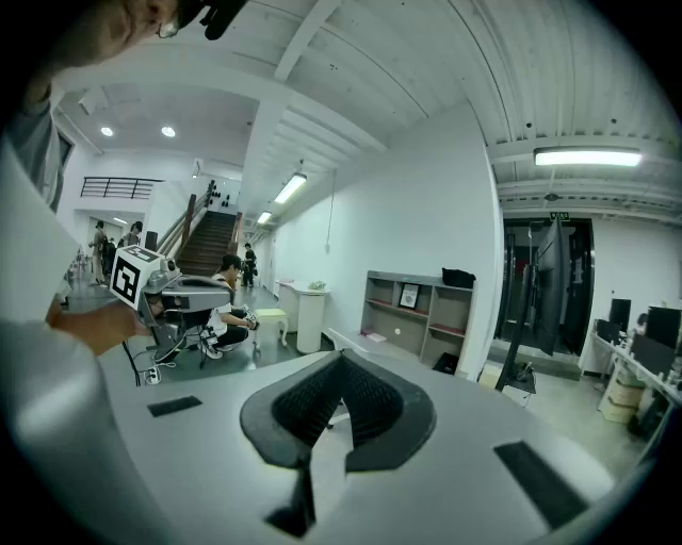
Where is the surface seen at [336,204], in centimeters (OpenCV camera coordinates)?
(-9.4, -99.5, 229.2)

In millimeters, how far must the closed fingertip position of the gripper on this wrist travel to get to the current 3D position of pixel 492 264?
1180

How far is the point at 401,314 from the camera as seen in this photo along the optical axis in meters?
1.324

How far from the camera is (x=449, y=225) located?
1.047 m

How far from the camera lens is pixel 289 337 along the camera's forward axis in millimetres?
2153

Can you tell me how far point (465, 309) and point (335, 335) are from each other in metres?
0.908

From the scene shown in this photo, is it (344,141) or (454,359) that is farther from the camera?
(344,141)

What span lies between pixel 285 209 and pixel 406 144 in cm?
374.2

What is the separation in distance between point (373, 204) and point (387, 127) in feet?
3.111

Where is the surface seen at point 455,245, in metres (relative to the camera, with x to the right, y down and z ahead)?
(0.805, -0.189, 1.008)

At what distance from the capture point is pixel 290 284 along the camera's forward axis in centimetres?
205.8

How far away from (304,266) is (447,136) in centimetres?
279.3

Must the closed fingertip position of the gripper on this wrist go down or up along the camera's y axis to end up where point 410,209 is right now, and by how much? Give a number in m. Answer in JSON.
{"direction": "up", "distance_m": 0.613}

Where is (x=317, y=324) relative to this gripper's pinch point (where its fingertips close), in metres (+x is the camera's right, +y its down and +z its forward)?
(-0.301, 0.580, 1.782)

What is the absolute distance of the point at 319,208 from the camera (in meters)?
2.720

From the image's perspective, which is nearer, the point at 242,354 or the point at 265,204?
the point at 242,354

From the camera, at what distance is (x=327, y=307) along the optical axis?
2270 mm

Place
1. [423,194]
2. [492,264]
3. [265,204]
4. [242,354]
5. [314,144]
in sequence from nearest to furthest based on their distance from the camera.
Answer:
[492,264], [423,194], [242,354], [314,144], [265,204]

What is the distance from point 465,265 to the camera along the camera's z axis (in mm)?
945

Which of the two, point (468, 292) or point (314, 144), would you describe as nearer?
point (468, 292)

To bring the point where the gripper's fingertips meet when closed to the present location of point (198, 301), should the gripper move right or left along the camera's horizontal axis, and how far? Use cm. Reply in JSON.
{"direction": "left", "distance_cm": 20.0}

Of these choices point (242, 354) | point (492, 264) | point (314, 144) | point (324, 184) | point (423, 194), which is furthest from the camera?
point (324, 184)

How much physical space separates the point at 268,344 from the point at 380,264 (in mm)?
1720

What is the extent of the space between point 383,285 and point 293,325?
4.225ft

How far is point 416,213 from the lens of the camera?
1.279 metres

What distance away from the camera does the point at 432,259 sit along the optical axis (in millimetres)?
1151

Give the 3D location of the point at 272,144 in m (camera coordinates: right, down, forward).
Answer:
(-0.994, -1.809, 1.827)
